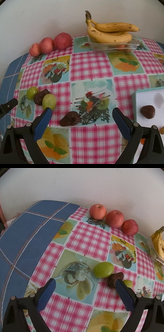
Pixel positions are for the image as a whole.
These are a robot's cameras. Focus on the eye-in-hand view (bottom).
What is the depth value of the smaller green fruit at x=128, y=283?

15.1 centimeters

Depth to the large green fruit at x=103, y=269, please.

16.4 centimeters

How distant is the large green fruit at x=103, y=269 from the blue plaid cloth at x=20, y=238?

28.6 centimeters

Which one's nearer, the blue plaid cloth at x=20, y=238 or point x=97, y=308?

point x=97, y=308

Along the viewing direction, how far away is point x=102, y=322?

12.3 centimeters

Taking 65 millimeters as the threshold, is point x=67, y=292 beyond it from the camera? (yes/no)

yes

